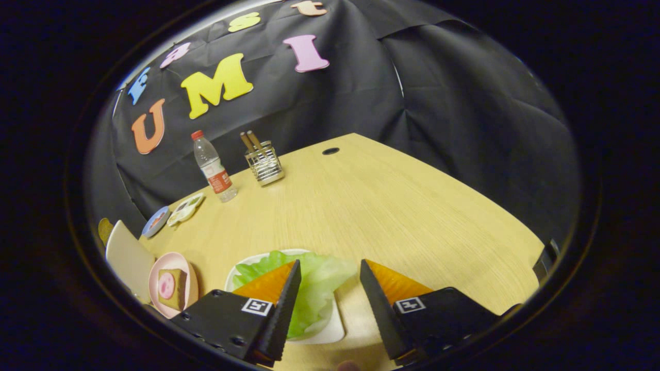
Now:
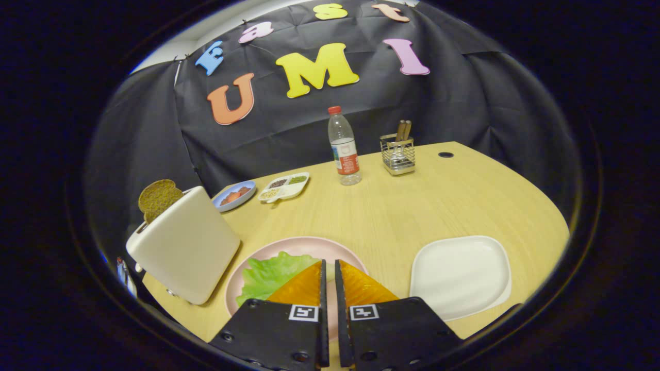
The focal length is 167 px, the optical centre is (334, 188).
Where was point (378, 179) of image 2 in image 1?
[249, 191]
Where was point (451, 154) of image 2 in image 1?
[337, 149]
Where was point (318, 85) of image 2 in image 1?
[215, 101]
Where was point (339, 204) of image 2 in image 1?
[209, 223]
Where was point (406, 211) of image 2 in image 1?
[246, 228]
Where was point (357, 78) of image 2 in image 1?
[251, 87]
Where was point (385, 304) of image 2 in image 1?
on the gripper
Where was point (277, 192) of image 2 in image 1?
[178, 216]
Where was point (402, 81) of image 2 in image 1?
[297, 80]
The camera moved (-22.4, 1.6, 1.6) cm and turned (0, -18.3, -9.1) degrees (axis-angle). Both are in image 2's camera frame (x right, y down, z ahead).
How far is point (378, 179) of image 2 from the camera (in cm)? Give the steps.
In image 1: (249, 191)
Lens distortion: too large to triangulate
Depth by eye: about 46.9 cm
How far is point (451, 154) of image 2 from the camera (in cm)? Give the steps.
In image 1: (337, 149)
Lens distortion: too large to triangulate
Depth by eye: about 47.8 cm
